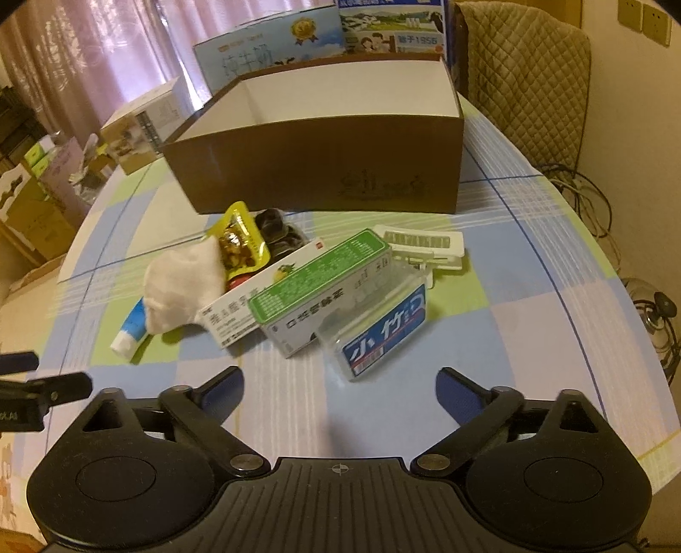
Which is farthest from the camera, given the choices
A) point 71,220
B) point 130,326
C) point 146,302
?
point 71,220

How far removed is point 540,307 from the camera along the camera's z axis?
0.800ft

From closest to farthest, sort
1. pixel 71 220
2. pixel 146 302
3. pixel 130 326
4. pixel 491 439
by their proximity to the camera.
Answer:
pixel 491 439, pixel 146 302, pixel 130 326, pixel 71 220

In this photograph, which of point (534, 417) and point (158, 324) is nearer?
point (534, 417)

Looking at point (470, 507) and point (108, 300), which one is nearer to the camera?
point (470, 507)

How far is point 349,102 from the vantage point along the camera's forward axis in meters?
0.457

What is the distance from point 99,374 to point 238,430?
0.673ft

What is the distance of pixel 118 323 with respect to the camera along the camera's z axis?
322 millimetres

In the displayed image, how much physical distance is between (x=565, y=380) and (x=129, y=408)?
27.6 centimetres

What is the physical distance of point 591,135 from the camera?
610 millimetres

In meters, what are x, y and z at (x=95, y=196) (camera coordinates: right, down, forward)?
(-0.959, -0.385, 0.930)

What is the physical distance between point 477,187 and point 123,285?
473mm

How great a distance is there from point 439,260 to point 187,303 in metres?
0.229

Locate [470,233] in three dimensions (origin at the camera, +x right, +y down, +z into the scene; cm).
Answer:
(13.4, -6.3, 30.5)

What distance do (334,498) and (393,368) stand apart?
0.199 metres

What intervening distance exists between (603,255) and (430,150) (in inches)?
8.77

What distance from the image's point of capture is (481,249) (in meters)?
0.291

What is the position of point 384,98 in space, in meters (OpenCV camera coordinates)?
(0.072, -0.316, 0.440)

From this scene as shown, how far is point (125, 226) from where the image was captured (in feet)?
1.438

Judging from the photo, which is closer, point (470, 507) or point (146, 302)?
point (470, 507)

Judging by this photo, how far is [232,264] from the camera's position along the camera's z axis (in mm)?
300

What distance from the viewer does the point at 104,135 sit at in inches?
18.08

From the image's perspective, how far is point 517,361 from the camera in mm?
222
